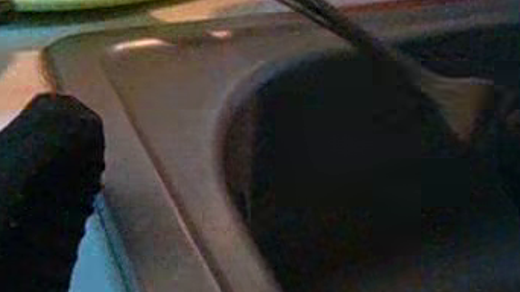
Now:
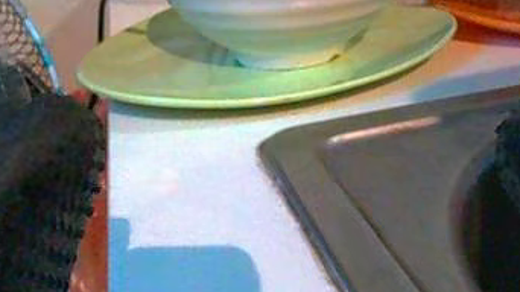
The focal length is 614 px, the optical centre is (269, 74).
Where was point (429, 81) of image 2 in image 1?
[232, 1]
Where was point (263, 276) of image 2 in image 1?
hidden
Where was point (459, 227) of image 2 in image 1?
[217, 125]
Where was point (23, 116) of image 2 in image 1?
on the gripper
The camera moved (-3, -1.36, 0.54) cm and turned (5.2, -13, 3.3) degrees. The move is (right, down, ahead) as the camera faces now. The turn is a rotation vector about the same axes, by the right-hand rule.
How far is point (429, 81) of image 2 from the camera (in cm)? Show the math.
Match in image 1: (232, 1)
Lens distortion: small
Without the rotation = (232, 1) rotated by (-5.2, 13, -3.3) degrees = (370, 55)
Parallax in x = 370 - 429 = -59 px
Pixels from centre = 370 - 269 = 101 px
Depth = (focal length * move right - pixels from centre * move ahead) / parallax = (614 * (-3) - 101 * 0.54) / (-59) = (-1842 - 54.54) / (-59) = -1896.54 / (-59) = 32.1 cm
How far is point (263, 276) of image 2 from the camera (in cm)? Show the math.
Match in image 1: hidden, so can't triangulate
Depth by eye ≈ 18.8 cm
